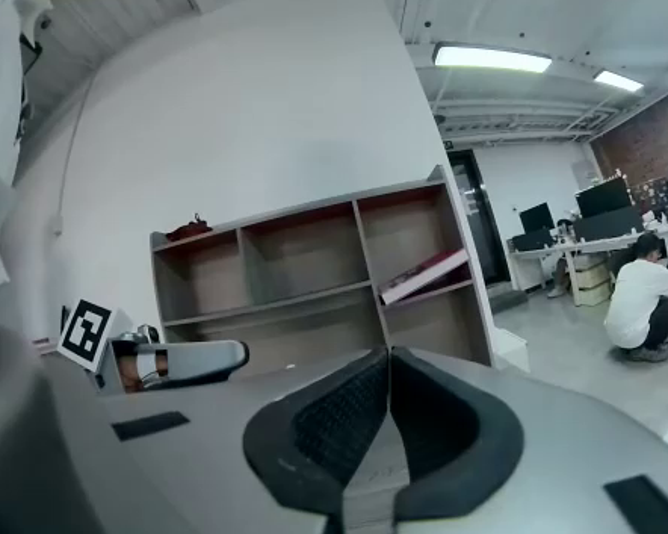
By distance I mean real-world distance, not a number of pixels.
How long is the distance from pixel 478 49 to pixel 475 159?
2369 mm

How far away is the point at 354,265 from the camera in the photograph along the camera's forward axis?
680 millimetres

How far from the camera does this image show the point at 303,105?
2.342 feet

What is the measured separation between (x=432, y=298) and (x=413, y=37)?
84.04 inches

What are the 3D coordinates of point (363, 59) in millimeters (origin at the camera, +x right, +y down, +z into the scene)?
(73, -819, 690)

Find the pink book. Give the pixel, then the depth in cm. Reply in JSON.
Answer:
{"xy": [428, 274], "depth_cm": 49.6}

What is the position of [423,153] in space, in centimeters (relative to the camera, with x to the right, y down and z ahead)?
(28.9, -37.8, 65.5)

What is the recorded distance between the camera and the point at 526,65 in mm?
1018

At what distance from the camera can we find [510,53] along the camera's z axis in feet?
3.100

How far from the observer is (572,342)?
1272 millimetres

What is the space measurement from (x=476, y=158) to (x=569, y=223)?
1827mm

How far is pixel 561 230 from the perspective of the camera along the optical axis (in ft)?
6.094

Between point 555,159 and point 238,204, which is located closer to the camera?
point 238,204

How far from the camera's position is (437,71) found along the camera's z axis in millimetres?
1524

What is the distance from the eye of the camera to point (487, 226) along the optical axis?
3.021m

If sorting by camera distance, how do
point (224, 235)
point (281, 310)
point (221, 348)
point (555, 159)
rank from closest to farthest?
point (221, 348) → point (224, 235) → point (281, 310) → point (555, 159)

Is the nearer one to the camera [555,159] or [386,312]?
[386,312]

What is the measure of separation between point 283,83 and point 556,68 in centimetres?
310.4
